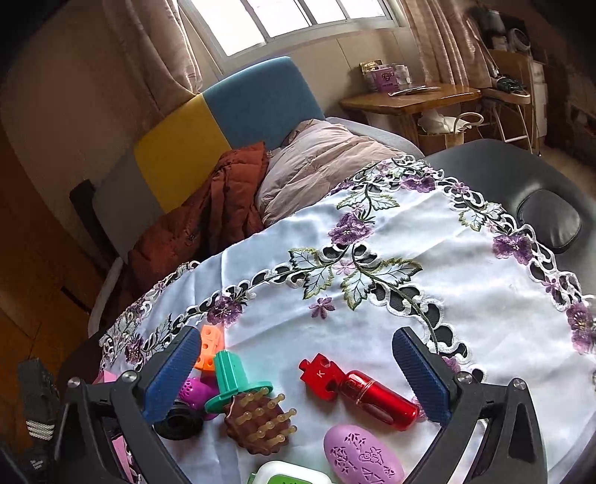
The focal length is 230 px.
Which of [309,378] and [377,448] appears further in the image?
[309,378]

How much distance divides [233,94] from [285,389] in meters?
0.897

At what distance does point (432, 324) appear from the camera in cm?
18.1

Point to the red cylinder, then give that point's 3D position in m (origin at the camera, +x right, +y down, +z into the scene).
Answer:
[376, 398], at (0.061, 0.104, 0.143)

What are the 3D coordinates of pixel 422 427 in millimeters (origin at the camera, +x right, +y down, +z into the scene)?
(100, 132, 124)

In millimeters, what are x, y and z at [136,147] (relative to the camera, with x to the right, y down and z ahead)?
(-661, -468, 691)

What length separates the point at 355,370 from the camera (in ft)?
0.566

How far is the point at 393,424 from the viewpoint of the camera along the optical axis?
0.127 metres

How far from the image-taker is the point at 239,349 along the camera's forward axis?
250 mm

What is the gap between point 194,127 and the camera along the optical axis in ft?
2.262

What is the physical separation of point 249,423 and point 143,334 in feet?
1.054

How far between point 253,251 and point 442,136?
81.9 centimetres

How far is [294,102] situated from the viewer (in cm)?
70.3

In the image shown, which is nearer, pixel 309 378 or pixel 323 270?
pixel 309 378

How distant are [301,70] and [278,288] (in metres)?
1.103

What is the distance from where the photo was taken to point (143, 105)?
0.701m

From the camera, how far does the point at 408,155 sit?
38.0cm

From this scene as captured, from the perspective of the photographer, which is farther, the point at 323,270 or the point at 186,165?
the point at 186,165
